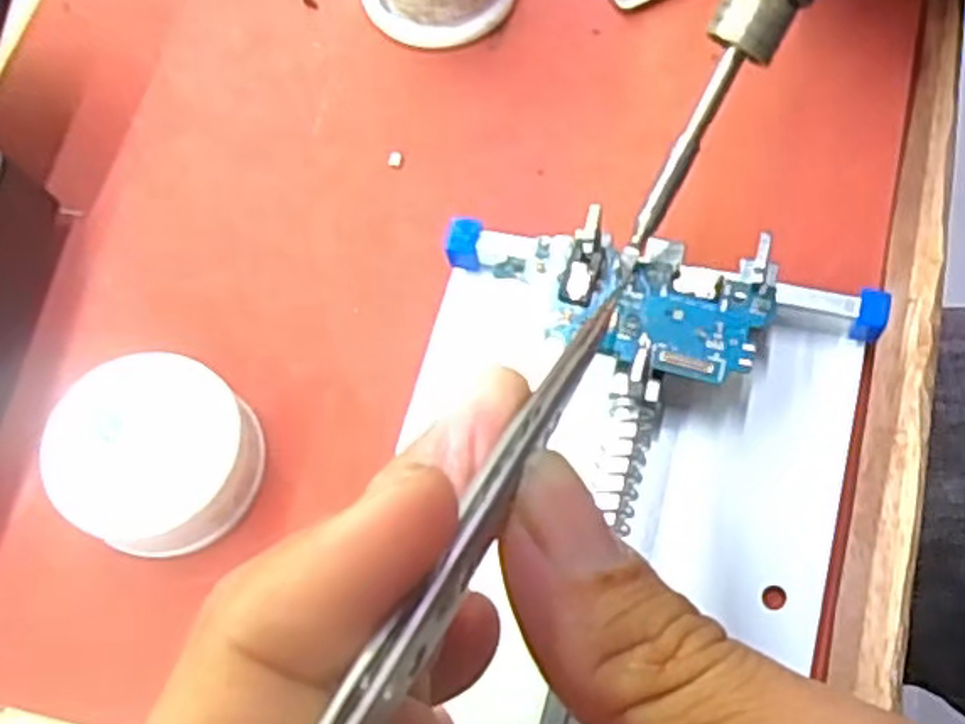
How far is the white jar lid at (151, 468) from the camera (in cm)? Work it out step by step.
Opposite edges: (37, 456), (266, 456)
True span ≈ 4.1 cm
Span in pixels = 266 - 37 = 229 px
Focal length ≈ 960 px
Depth = focal length * true span / span in pixels = 960 * 4.1 / 229 = 17.2 cm
